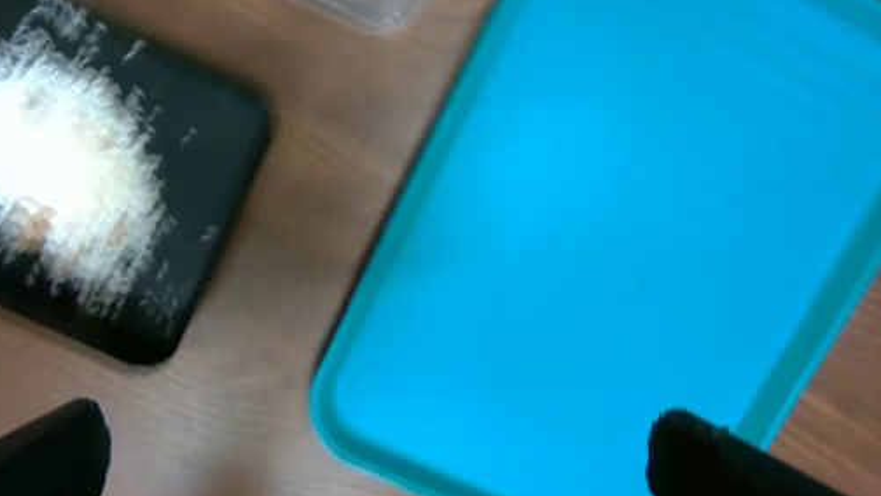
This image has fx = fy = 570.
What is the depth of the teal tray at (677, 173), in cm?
39.4
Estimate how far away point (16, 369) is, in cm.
37.2
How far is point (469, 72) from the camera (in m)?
0.351
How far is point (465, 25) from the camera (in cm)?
35.4
